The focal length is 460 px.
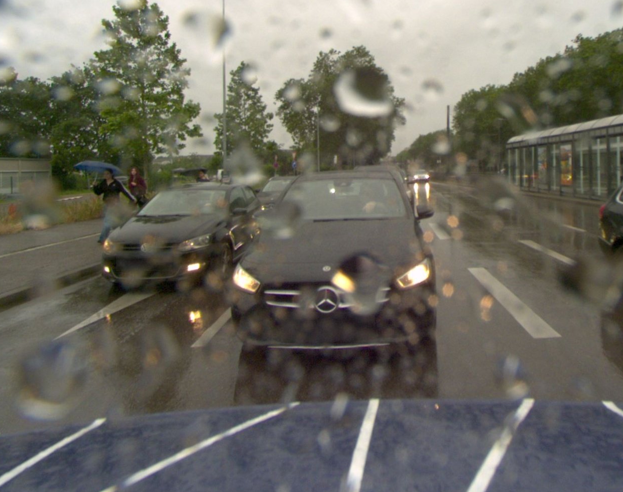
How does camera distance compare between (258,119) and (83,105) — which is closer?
(258,119)

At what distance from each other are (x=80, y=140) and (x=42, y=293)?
56.4 metres

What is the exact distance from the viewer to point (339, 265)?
3765 mm

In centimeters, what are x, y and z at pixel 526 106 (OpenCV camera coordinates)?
(3175, -2015, 6117)

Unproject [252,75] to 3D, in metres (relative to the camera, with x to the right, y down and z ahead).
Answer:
(-3.90, -11.67, 30.84)

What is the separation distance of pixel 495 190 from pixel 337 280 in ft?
87.2

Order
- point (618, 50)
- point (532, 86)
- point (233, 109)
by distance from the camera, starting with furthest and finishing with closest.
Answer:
point (532, 86)
point (618, 50)
point (233, 109)

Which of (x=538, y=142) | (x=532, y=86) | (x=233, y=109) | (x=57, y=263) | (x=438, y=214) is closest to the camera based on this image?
(x=57, y=263)

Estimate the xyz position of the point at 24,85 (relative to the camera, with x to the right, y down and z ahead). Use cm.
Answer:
(-3771, -2181, 6464)

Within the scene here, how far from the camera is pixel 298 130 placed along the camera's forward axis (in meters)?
59.6

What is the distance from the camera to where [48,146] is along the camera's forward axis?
65.5 m

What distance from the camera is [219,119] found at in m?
30.9

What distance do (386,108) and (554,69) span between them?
22498mm

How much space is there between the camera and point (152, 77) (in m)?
19.1

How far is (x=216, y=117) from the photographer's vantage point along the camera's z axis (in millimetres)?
30748

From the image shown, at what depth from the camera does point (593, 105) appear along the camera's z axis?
1913 inches

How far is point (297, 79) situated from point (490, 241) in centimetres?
5311

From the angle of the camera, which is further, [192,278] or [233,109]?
[233,109]

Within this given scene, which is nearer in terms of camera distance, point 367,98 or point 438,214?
point 438,214

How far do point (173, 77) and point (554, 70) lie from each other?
51.0 metres

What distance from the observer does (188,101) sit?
807 inches

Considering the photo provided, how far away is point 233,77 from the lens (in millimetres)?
30478

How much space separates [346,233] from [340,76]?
56.2 metres
